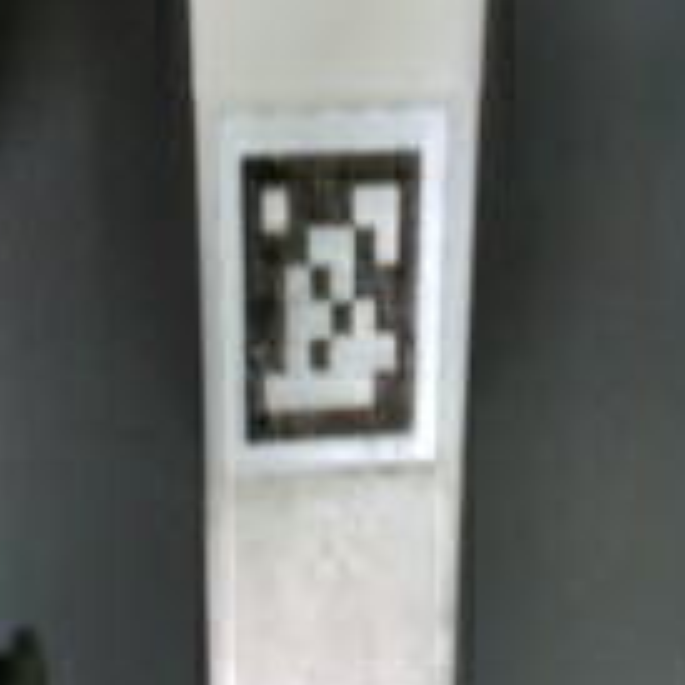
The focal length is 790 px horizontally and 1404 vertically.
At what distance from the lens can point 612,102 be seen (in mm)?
117

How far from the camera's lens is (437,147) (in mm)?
83

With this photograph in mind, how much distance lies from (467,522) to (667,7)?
5.3 centimetres

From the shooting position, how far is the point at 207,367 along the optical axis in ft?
0.287

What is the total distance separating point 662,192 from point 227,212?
0.072 m

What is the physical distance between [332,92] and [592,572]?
0.259 ft

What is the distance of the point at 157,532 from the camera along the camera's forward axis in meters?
0.126

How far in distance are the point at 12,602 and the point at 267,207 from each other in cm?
7.0

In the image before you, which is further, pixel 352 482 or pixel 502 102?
pixel 502 102

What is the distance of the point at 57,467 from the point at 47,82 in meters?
0.034

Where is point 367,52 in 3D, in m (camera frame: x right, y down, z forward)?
(0.003, -0.017, 0.080)

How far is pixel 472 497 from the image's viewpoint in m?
0.130

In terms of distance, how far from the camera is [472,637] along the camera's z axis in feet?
0.447

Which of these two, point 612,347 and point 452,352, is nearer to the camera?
point 452,352

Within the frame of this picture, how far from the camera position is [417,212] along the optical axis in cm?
8.5

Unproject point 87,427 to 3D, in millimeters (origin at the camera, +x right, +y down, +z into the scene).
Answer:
(-39, 7, 121)

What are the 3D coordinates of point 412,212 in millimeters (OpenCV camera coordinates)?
(8, -8, 85)

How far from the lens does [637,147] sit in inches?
4.69

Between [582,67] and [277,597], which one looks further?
[582,67]

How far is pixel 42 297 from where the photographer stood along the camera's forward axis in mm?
115

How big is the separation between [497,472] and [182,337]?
0.052m
